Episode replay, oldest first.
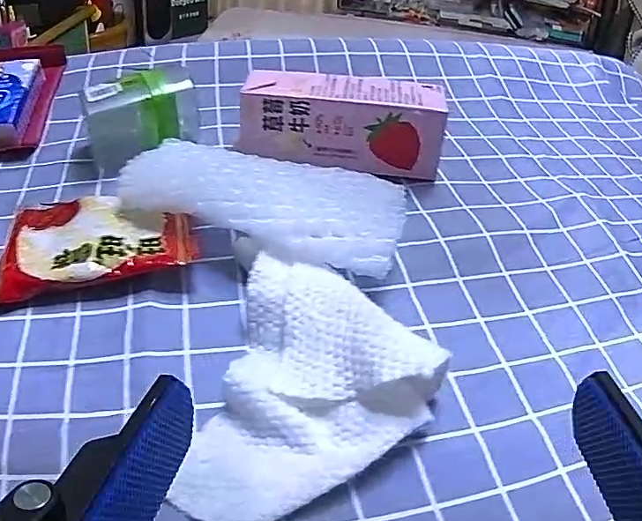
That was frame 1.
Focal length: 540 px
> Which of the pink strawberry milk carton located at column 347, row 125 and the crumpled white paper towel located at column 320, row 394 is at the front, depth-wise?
The crumpled white paper towel
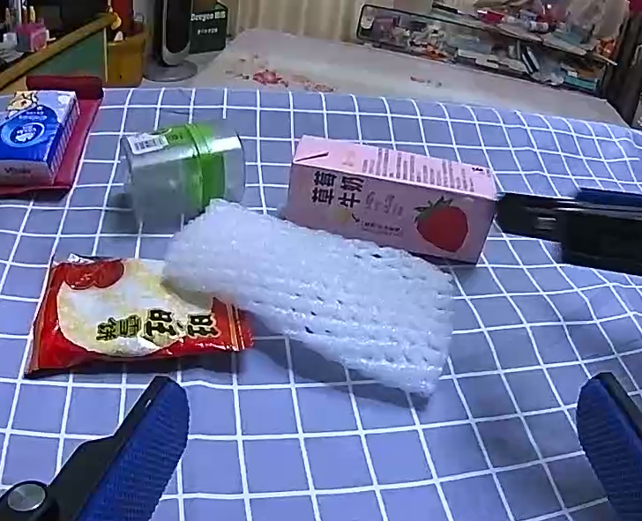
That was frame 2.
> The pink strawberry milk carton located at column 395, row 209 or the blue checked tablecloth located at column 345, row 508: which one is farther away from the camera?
The pink strawberry milk carton
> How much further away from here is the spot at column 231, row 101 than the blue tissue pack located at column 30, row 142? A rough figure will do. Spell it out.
Nine centimetres
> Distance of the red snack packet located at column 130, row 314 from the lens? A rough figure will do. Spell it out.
Twenty-four centimetres
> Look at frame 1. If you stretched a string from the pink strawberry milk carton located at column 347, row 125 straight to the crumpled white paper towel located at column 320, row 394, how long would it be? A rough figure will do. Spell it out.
Seventeen centimetres
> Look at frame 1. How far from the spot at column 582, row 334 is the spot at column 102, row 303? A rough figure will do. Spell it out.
Twenty-two centimetres
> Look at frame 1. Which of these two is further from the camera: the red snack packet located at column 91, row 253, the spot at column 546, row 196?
The spot at column 546, row 196
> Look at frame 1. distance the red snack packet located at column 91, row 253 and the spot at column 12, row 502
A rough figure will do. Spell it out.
Eighteen centimetres
